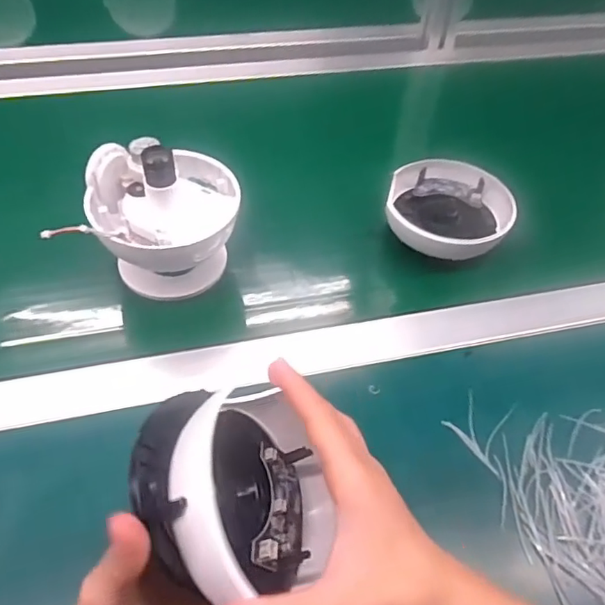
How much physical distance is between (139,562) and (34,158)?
786 millimetres

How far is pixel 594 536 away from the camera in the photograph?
35.5 cm

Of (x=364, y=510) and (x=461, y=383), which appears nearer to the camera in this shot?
(x=364, y=510)

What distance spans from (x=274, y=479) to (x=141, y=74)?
2.677 feet

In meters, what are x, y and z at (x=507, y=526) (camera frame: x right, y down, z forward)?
(0.134, 0.147, 0.363)

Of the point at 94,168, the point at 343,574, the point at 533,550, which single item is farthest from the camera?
the point at 94,168

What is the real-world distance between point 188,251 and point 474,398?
0.243 meters

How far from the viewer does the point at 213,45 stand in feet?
3.059

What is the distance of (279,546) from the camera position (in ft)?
0.924

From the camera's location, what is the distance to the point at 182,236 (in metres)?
0.416

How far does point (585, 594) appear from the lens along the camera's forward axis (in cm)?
33.3

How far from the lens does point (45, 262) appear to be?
865mm

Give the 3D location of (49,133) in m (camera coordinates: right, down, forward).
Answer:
(-0.393, -0.262, 0.859)

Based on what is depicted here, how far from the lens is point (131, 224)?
430 millimetres

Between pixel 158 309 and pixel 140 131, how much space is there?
1.761ft

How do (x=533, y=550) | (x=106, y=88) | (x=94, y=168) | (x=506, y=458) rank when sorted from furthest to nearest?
1. (x=106, y=88)
2. (x=94, y=168)
3. (x=506, y=458)
4. (x=533, y=550)

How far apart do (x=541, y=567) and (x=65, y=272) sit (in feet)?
2.583

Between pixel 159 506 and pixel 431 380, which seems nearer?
pixel 159 506

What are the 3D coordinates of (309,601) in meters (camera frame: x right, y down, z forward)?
(0.003, 0.123, 0.227)

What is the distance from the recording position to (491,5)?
146.4 cm

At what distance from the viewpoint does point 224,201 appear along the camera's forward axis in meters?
0.443

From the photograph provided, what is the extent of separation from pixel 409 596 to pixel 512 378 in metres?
0.244

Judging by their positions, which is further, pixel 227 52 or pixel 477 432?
pixel 227 52
